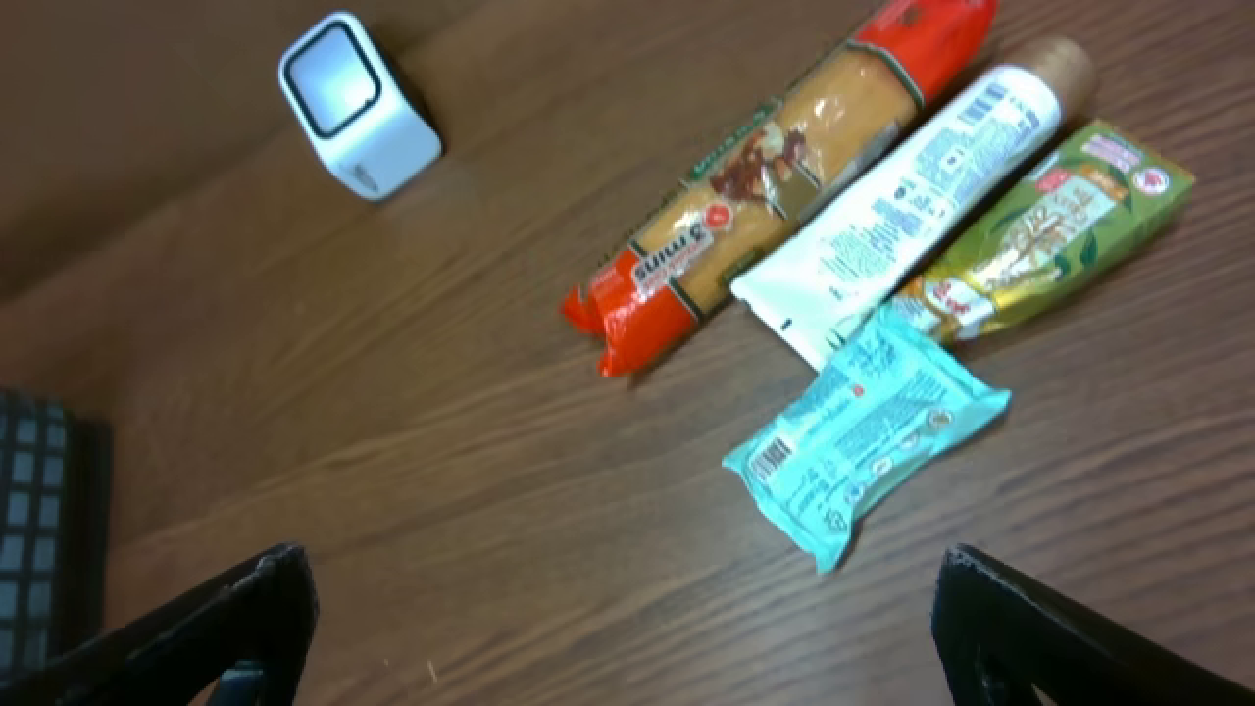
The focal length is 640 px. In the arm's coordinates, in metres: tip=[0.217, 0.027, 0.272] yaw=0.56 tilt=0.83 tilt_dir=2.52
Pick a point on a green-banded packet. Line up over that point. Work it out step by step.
Green-banded packet: pixel (1091, 204)
Where the gripper would land: (817, 571)
Gap right in the image ≈ 0.144 m
Gap up in the image ≈ 0.166 m
Image right, in the arm's axes = (cos(yaw), sin(yaw)) = (cos(0.56), sin(0.56)) = (0.847, 0.531)
Image up, in the arm's axes = (-sin(yaw), cos(yaw)) = (-0.531, 0.847)
Move = gap right × image right + gap up × image up = 0.144 × (0.847, 0.531) + 0.166 × (-0.531, 0.847) = (0.034, 0.217) m
Goal = tip + move = (0.217, 0.027) + (0.034, 0.217) = (0.251, 0.244) m
Distance to move = √(0.034² + 0.217²) = 0.220 m
Lined up before the move (within 0.02 m)? 0.220 ≥ 0.02, so no
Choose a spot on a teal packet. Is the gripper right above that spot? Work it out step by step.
Teal packet: pixel (895, 404)
Where the gripper would land: (817, 571)
Gap right in the image ≈ 0.047 m
Gap up in the image ≈ 0.081 m
Image right, in the arm's axes = (cos(yaw), sin(yaw)) = (cos(0.56), sin(0.56)) = (0.847, 0.531)
Image up, in the arm's axes = (-sin(yaw), cos(yaw)) = (-0.531, 0.847)
Move = gap right × image right + gap up × image up = 0.047 × (0.847, 0.531) + 0.081 × (-0.531, 0.847) = (-0.003, 0.094) m
Goal = tip + move = (0.217, 0.027) + (-0.003, 0.094) = (0.214, 0.121) m
Distance to move = √((-0.003)² + 0.094²) = 0.094 m
Lined up (within 0.02 m)? 0.094 ≥ 0.02, so no
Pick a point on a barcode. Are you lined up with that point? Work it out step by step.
Barcode: pixel (995, 91)
Where the gripper would land: (817, 571)
Gap right in the image ≈ 0.116 m
Gap up in the image ≈ 0.243 m
Image right, in the arm's axes = (cos(yaw), sin(yaw)) = (cos(0.56), sin(0.56)) = (0.847, 0.531)
Image up, in the arm's axes = (-sin(yaw), cos(yaw)) = (-0.531, 0.847)
Move = gap right × image right + gap up × image up = 0.116 × (0.847, 0.531) + 0.243 × (-0.531, 0.847) = (-0.031, 0.267) m
Goal = tip + move = (0.217, 0.027) + (-0.031, 0.267) = (0.186, 0.294) m
Distance to move = √((-0.031)² + 0.267²) = 0.269 m
Lined up (within 0.02 m)? 0.269 ≥ 0.02, so no
